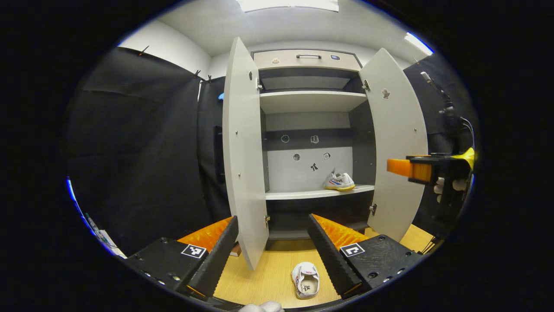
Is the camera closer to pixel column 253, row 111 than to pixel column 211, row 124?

Yes.

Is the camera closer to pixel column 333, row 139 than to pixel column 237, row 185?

No.

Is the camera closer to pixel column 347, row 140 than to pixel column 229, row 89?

No.

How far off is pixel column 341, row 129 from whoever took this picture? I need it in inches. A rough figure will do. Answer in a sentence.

Pixel column 341, row 129 sits about 29 in away.

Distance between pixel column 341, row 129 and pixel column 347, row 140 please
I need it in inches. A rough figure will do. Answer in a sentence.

I'd say 3 in.

